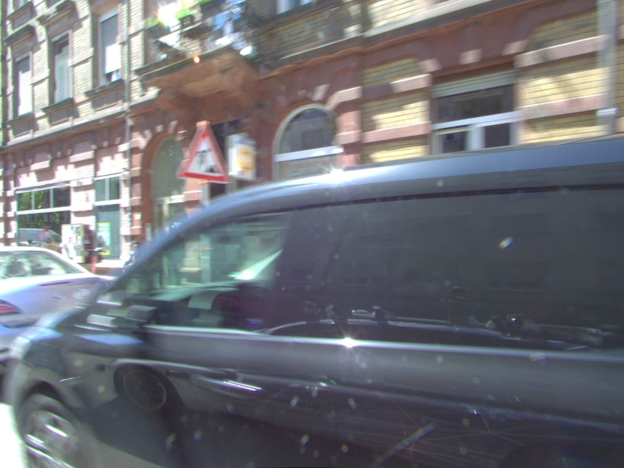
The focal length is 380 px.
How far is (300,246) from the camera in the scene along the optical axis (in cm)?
152

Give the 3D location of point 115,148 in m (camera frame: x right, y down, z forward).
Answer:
(-5.15, -2.16, 9.89)

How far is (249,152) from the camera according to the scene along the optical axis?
24.6ft

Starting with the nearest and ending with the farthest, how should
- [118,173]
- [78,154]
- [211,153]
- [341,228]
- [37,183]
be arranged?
[341,228] → [211,153] → [118,173] → [78,154] → [37,183]

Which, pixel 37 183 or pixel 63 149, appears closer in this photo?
pixel 63 149

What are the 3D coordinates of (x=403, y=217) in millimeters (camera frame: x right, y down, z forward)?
(314, -56, 1329)

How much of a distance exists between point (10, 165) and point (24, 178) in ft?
3.17

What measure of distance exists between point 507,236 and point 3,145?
16966 mm

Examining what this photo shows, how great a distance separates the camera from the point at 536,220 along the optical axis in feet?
3.78

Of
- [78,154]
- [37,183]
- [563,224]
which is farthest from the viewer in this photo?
[37,183]

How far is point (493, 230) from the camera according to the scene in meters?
1.19

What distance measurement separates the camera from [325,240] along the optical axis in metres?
1.45

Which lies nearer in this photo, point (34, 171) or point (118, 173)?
point (118, 173)

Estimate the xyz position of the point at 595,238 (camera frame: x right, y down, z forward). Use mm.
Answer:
(776, 11, 1082)

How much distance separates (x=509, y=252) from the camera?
1282 mm

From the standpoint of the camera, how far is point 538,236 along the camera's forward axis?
113 cm

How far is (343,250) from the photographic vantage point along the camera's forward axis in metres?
1.41

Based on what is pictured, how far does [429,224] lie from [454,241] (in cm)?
10

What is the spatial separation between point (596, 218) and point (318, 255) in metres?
0.86

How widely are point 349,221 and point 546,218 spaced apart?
62 centimetres

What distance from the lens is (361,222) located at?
4.63ft

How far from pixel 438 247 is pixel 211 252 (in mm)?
1007
